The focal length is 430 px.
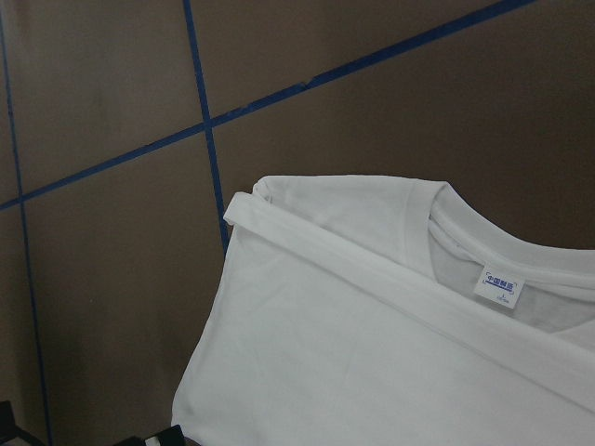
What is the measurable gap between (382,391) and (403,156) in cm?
20.9

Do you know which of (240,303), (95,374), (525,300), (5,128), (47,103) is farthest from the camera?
(5,128)

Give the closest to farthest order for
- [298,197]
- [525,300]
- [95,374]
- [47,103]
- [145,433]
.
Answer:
[525,300] → [298,197] → [145,433] → [95,374] → [47,103]

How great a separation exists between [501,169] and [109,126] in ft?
1.564

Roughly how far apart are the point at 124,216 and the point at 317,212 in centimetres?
28.2

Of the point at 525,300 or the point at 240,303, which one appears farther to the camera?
the point at 240,303

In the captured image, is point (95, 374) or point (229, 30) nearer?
point (229, 30)

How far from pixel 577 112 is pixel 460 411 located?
0.810 ft

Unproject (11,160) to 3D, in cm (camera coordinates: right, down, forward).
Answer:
(-46.2, -9.9, 69.0)

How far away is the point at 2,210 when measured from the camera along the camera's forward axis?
2.309 feet

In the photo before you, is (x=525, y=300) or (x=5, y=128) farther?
(x=5, y=128)

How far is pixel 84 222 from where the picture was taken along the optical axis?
596 mm

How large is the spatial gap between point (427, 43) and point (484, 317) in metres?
0.230

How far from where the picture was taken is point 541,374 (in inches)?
12.68

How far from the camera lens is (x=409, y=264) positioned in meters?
0.372

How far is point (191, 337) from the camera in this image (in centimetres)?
49.9

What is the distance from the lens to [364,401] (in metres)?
0.390

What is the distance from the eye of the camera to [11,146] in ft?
2.261

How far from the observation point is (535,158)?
32.3 cm

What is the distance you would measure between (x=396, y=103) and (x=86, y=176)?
43.7cm

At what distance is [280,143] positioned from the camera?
43.4cm

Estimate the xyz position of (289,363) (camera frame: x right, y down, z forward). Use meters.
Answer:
(-0.009, 0.142, 0.428)

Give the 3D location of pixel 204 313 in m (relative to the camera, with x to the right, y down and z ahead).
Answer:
(-0.106, 0.104, 0.488)
